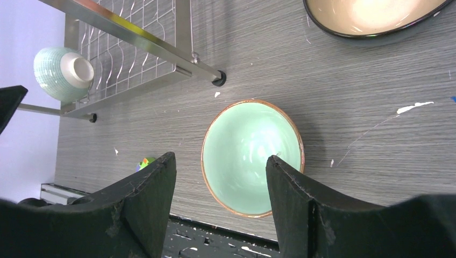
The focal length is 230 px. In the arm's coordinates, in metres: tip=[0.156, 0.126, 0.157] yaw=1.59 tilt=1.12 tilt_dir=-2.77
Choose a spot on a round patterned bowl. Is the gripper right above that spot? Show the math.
Round patterned bowl: pixel (62, 69)
Spot straight below the gripper: (298, 161)
Error right in the picture ≈ -0.400 m
Error up in the picture ≈ 0.172 m
Picture right, in the arm's axes = (cos(yaw), sin(yaw)) = (cos(1.59), sin(1.59)) = (-0.019, 1.000)
Picture up, in the arm's axes = (-sin(yaw), cos(yaw)) = (-1.000, -0.019)
Move = error right × picture right + error up × picture up = -0.400 × (-0.019, 1.000) + 0.172 × (-1.000, -0.019) = (-0.164, -0.403) m
Goal = tip + move = (0.156, 0.126) + (-0.164, -0.403) = (-0.008, -0.277) m
Distance to move = √((-0.164)² + (-0.403)²) = 0.435 m
Lined up (within 0.02 m)? 0.435 ≥ 0.02, so no
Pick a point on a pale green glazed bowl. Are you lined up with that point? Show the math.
Pale green glazed bowl: pixel (252, 133)
Spot straight below the gripper: (298, 161)
Error right in the picture ≈ -0.045 m
Error up in the picture ≈ 0.033 m
Picture right, in the arm's axes = (cos(yaw), sin(yaw)) = (cos(1.59), sin(1.59)) = (-0.019, 1.000)
Picture up, in the arm's axes = (-sin(yaw), cos(yaw)) = (-1.000, -0.019)
Move = error right × picture right + error up × picture up = -0.045 × (-0.019, 1.000) + 0.033 × (-1.000, -0.019) = (-0.032, -0.046) m
Goal = tip + move = (0.156, 0.126) + (-0.032, -0.046) = (0.124, 0.080) m
Distance to move = √((-0.032)² + (-0.046)²) = 0.056 m
Lined up (within 0.02 m)? 0.056 ≥ 0.02, so no
